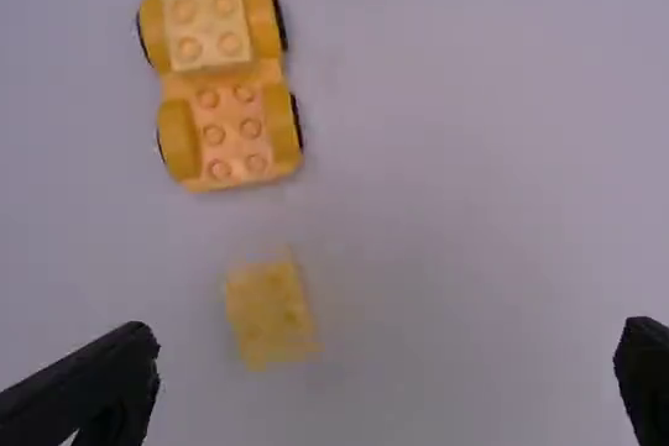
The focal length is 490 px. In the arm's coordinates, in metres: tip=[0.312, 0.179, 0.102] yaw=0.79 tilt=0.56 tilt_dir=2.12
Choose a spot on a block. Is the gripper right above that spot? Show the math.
Block: pixel (267, 311)
Spot straight below the gripper: (346, 269)
Offset right in the picture ≈ -0.035 m
Offset up in the picture ≈ -0.015 m
Picture right, in the arm's axes = (cos(yaw), sin(yaw)) = (cos(0.79), sin(0.79)) = (0.704, 0.710)
Picture up, in the arm's axes = (-sin(yaw), cos(yaw)) = (-0.710, 0.704)
Move = offset right × picture right + offset up × picture up = -0.035 × (0.704, 0.710) + (-0.015) × (-0.710, 0.704) = (-0.014, -0.035) m
Goal = tip + move = (0.312, 0.179) + (-0.014, -0.035) = (0.298, 0.144) m
Distance to move = √((-0.014)² + (-0.035)²) = 0.038 m
Lined up (within 0.02 m)? 0.038 ≥ 0.02, so no
